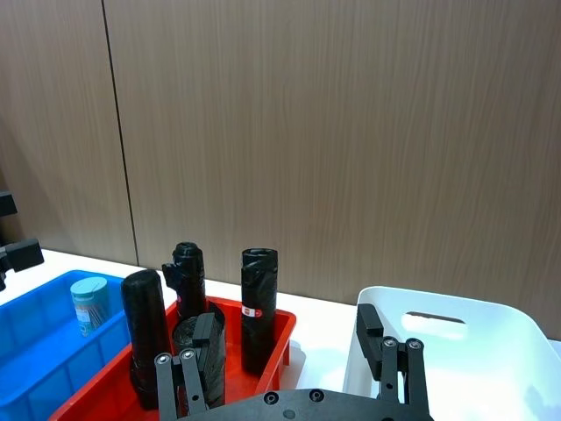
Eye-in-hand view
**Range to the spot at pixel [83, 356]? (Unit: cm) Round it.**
About 41 cm from the camera.

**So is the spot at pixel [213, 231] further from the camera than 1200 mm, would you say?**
Nope

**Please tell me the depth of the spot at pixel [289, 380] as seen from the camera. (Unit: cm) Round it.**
Depth: 45 cm.

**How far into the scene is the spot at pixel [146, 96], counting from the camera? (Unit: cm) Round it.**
62 cm.

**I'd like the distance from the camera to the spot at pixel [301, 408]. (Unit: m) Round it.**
Depth: 0.10 m.

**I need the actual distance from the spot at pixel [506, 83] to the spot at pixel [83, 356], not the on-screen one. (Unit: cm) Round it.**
Estimated: 63 cm.

